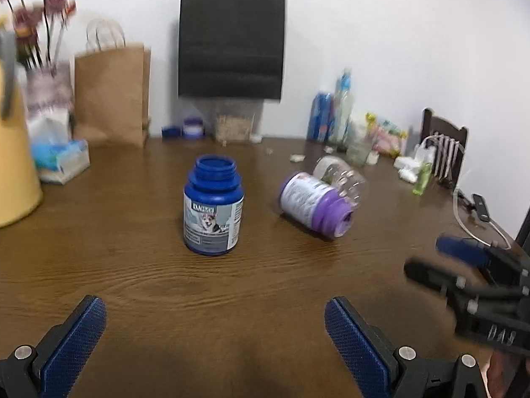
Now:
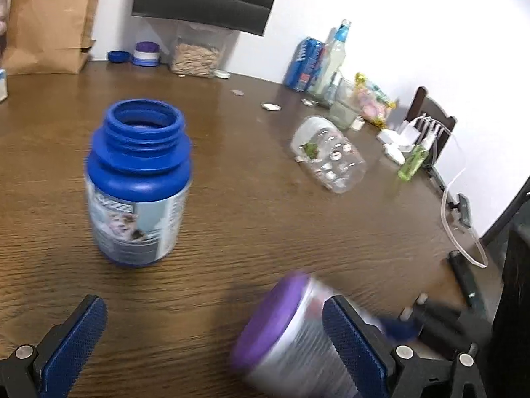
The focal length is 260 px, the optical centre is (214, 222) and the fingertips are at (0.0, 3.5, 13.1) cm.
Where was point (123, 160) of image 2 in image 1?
[206, 184]
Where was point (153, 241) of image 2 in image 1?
[225, 233]
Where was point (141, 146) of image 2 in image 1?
[215, 177]
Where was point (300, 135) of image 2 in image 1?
[316, 173]
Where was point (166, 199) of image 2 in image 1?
[232, 204]
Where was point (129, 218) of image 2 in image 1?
[211, 217]
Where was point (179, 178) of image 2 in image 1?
[237, 193]
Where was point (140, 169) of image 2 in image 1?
[216, 188]
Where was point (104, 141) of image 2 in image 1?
[194, 174]
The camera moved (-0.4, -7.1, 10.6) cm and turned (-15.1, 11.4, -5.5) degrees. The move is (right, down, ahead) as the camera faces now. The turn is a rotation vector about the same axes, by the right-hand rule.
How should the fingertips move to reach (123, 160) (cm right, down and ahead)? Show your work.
In image 1: (206, 184)
Lens distortion: small
Corrected for the turn = (206, 184) rotated by (15.1, -11.4, 5.5) degrees = (158, 104)
Disparity in y = 104 − 160 = -56 px
Pixels from centre = 104 − 222 = -118 px
Depth = (focal length × move down − pixels from centre × move ahead) ÷ disparity = (260 × (-7.1) − (-118) × 10.6) ÷ (-56) = (-1846 − (-1250.8)) ÷ (-56) = -595.2 ÷ (-56) = 10.6 cm
Right of the camera ≈ -4.0 cm
Down from the camera ≈ -2.7 cm
From the fingertips = (right, down, depth) − fingertips = (-4.0, -2.7, 10.6) − (0.0, 3.5, 13.1) = (-4.0, -6.2, -2.5) cm
If I closed now, would that point be between the fingertips? no
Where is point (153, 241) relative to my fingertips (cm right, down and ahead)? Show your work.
In image 1: (225, 233)
Lens distortion: small
Corrected for the turn = (225, 233) rotated by (15.1, -11.4, 5.5) degrees = (175, 162)
Disparity in y = 162 − 241 = -79 px
Pixels from centre = 162 − 222 = -60 px
Depth = (focal length × move down − pixels from centre × move ahead) ÷ disparity = (260 × (-7.1) − (-60) × 10.6) ÷ (-79) = (-1846 − (-636)) ÷ (-79) = -1210 ÷ (-79) = 15.3 cm
Right of the camera = (x − centre x) × depth ÷ focal length = (153 − 214) × 15.3 ÷ 260 = -3.6 cm
Down from the camera = (y − centre y) × depth ÷ focal length = (241 − 222) × 15.3 ÷ 260 = 1.1 cm
From the fingertips = (right, down, depth) − fingertips = (-3.6, 1.1, 15.3) − (0.0, 3.5, 13.1) = (-3.6, -2.4, 2.2) cm
If I closed now, would that point be between the fingertips? no
